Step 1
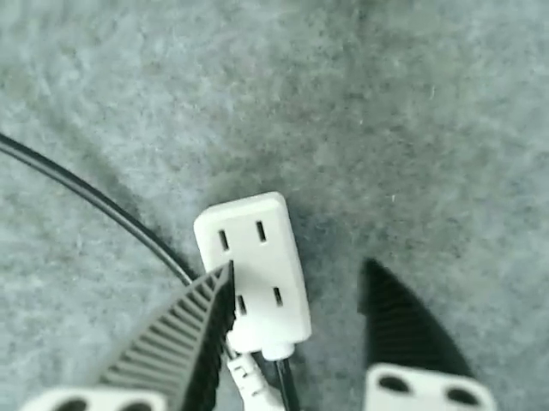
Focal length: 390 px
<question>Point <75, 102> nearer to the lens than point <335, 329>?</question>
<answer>yep</answer>
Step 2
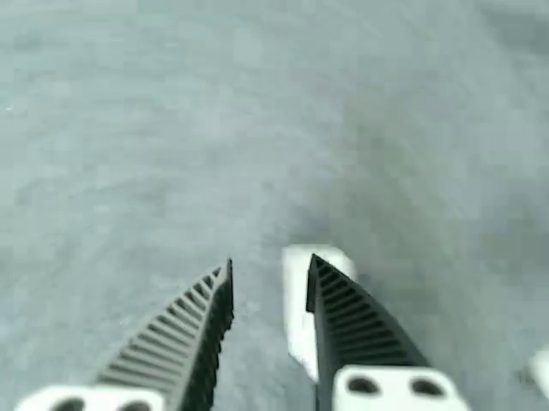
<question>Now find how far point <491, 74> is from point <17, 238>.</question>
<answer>27.7 cm</answer>
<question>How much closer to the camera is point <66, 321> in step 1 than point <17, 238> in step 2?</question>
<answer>7.0 cm</answer>
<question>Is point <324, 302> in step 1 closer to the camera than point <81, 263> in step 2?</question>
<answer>yep</answer>
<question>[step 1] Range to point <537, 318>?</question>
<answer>15.2 cm</answer>
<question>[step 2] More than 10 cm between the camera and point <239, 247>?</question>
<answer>yep</answer>
